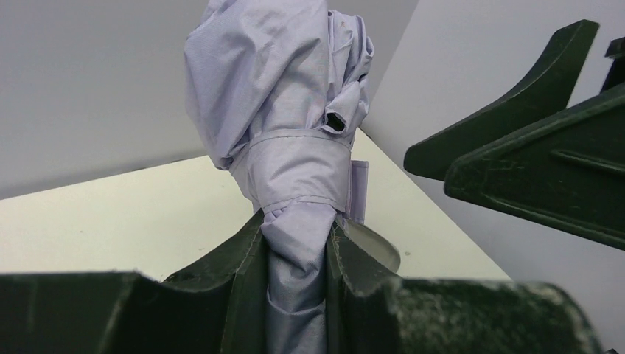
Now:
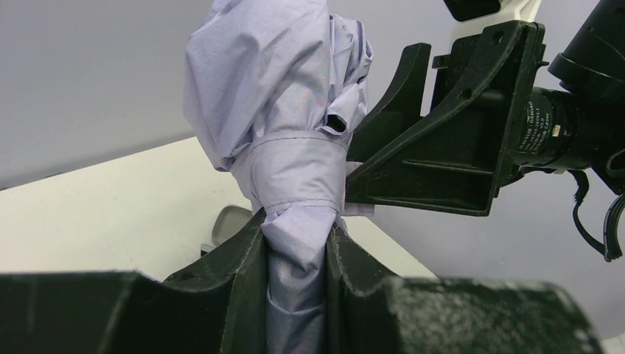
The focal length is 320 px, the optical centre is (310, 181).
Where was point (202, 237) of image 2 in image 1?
hidden
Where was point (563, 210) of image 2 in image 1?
out of view
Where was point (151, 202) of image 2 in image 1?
hidden
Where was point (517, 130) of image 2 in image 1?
out of view
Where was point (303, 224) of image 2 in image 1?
moved
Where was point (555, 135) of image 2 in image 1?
out of view
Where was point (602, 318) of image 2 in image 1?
out of view
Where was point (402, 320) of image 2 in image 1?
on the gripper
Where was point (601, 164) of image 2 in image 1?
out of view
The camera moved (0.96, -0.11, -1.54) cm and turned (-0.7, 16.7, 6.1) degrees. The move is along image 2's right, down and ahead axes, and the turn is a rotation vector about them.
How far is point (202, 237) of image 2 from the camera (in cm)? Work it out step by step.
Same point in image 1: hidden, so can't triangulate
Depth by eye ≈ 58.2 cm
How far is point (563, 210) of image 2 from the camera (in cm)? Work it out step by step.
Same point in image 1: out of view, so can't triangulate
Depth by eye ≈ 60.9 cm
